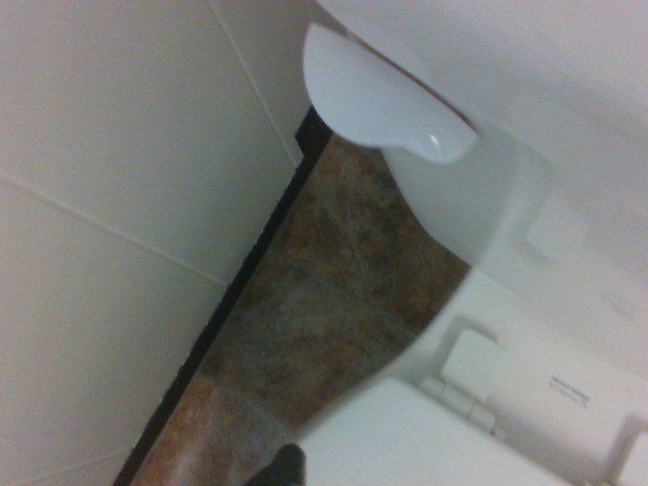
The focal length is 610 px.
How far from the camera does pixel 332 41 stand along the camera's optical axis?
23.0 centimetres

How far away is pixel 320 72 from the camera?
232 millimetres

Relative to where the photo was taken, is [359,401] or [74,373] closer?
[359,401]

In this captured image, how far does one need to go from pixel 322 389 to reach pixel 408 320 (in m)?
0.156

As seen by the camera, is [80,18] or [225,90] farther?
[225,90]

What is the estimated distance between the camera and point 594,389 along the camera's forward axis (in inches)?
18.51

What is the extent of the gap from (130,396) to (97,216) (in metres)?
0.298

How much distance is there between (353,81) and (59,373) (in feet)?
1.326

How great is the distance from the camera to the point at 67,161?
1.306ft

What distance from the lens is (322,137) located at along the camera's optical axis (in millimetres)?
845

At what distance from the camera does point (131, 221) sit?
0.502m

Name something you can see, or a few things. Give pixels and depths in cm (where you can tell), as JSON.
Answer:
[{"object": "lever", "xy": [385, 95], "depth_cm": 22.6}, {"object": "tank wall", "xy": [567, 201]}]

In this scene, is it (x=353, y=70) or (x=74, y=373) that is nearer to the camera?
(x=353, y=70)

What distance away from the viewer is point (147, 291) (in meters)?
0.590

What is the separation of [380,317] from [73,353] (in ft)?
1.524

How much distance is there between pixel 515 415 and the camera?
469mm

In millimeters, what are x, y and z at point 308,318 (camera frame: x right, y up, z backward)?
(-25, -118, -887)

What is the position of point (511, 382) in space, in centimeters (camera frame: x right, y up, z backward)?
(14.3, -11.2, -47.6)
